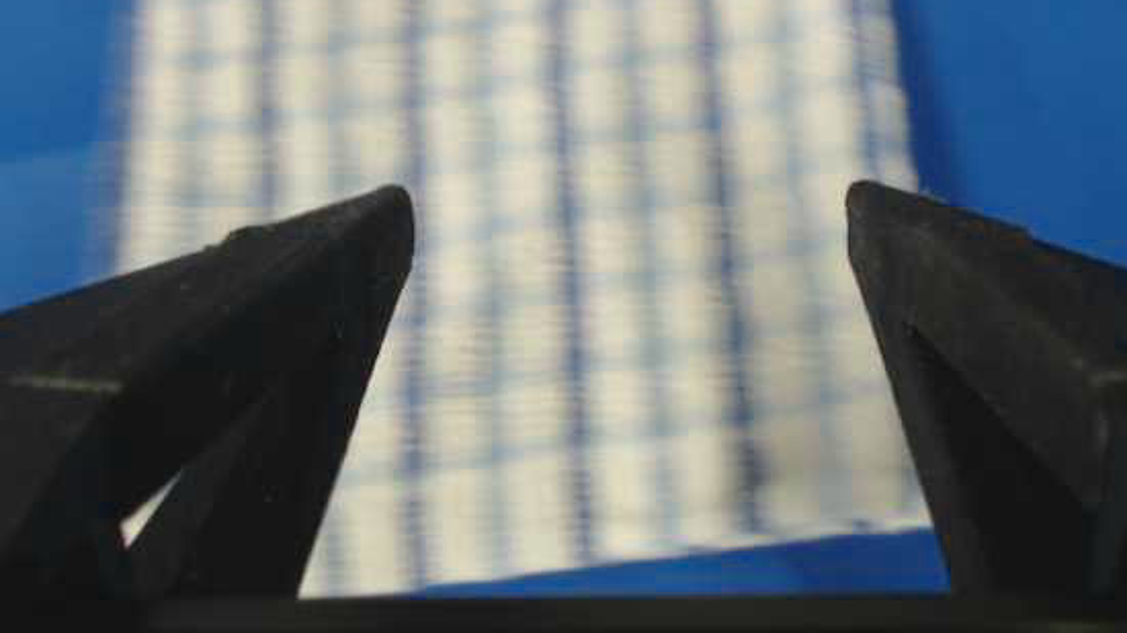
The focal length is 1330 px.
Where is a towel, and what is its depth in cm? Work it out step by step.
Position in the image: (515, 121)
Endpoints: (130, 125), (907, 106)
Apparent size = sqrt((907 - 130)^2 + (125 - 106)^2) = 777 px
Physical size: about 13.8 cm
Distance from the camera = focal length * physical size / apparent size = 1330 * 13.8 / 777 = 23.6 cm
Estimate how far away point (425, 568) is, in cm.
20.6
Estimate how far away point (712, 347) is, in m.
0.21
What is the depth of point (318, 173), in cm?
23.2
